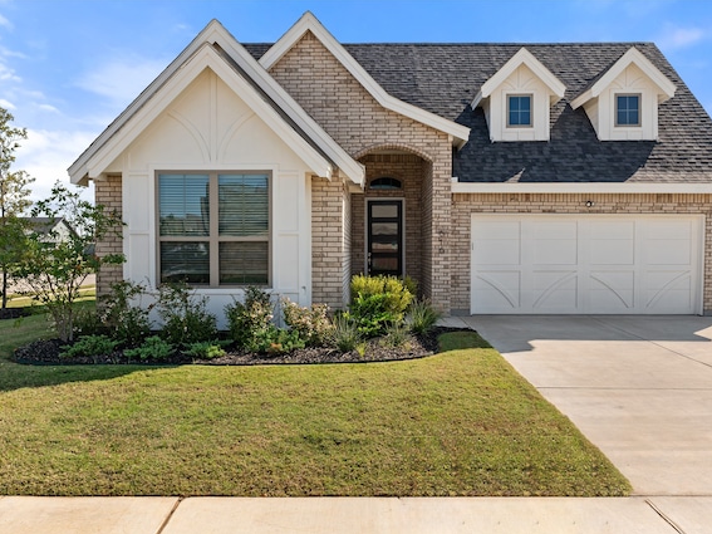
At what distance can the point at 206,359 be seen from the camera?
660 centimetres

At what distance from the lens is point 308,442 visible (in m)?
3.98

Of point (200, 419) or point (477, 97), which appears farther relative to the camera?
point (477, 97)

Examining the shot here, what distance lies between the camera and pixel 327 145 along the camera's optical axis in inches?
332

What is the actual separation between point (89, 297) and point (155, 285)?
32.4 ft

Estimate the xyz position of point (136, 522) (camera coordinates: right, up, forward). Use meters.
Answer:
(-1.42, -1.64, 3.03)

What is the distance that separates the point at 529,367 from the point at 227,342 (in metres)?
4.45

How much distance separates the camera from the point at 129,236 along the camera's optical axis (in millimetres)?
8047

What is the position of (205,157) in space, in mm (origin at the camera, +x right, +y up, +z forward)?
(-2567, 1862, 7996)

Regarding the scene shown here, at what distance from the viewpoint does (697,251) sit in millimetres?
11244

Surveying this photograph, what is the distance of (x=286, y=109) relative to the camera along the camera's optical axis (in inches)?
341

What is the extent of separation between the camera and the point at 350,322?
8.53 metres

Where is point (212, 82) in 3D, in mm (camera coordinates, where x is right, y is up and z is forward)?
(-2390, 3082, 7834)

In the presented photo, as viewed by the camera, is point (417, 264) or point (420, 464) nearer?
point (420, 464)

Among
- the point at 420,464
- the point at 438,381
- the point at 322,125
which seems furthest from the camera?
the point at 322,125

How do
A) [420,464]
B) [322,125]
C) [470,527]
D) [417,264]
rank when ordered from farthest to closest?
[417,264] > [322,125] > [420,464] > [470,527]

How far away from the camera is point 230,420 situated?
14.6 feet

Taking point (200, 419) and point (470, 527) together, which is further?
point (200, 419)

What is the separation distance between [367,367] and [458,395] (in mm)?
1501

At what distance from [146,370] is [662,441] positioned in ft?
18.9

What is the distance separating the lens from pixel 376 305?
28.0 feet

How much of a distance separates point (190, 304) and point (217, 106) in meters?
3.39

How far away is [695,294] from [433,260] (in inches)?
259
